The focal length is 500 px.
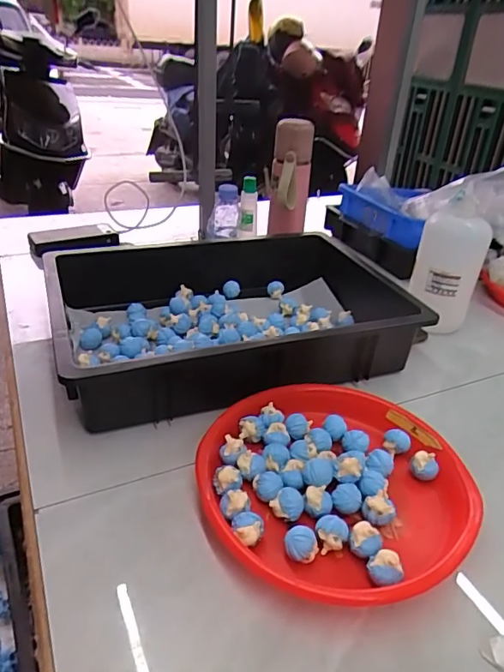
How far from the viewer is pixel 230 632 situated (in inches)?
14.46

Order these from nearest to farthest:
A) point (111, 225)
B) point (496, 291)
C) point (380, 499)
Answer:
point (380, 499)
point (496, 291)
point (111, 225)

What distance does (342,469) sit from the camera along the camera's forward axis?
0.463 meters

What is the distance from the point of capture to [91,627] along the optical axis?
36.2 centimetres

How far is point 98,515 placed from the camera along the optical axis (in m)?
0.451

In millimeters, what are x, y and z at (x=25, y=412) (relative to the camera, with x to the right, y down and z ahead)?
(-256, 87, 562)

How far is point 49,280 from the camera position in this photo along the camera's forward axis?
2.041ft

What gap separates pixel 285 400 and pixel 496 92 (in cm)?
213.7

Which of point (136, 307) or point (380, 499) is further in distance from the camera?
point (136, 307)

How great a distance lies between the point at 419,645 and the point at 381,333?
1.063 ft

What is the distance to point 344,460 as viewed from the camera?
46.2cm

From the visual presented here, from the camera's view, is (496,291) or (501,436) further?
(496,291)

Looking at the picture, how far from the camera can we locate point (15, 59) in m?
2.277

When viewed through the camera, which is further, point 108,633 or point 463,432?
point 463,432

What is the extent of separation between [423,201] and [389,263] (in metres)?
0.137

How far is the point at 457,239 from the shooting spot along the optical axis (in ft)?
2.241

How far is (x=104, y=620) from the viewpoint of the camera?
14.44 inches

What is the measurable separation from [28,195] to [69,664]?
8.759ft

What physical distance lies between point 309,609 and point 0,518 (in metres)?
0.852

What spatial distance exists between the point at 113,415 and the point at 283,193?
48.5cm

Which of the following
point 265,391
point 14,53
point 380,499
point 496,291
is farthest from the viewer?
point 14,53

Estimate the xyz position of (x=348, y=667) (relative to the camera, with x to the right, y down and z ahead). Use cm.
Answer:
(6.8, 23.3, 34.9)

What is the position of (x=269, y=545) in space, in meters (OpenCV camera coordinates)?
(0.015, 0.181, 0.430)
